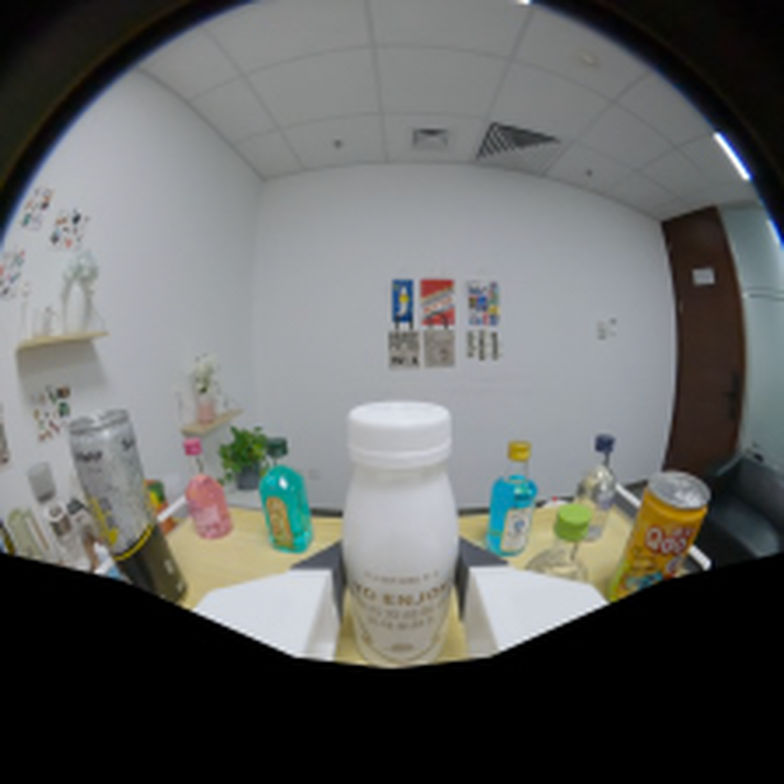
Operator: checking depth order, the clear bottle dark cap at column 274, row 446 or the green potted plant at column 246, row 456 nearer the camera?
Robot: The clear bottle dark cap.
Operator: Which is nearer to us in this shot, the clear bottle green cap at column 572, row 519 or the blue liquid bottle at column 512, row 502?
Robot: The clear bottle green cap.
